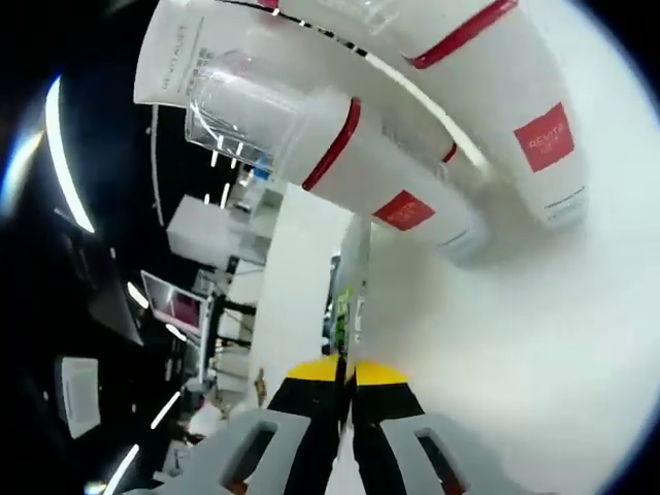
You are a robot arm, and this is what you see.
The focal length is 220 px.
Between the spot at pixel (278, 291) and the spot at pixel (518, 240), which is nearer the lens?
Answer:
the spot at pixel (518, 240)
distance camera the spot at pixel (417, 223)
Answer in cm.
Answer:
approx. 7.4 centimeters
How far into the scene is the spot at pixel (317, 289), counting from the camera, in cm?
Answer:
approx. 24.0 centimeters
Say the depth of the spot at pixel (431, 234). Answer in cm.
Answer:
approx. 7.9 centimeters
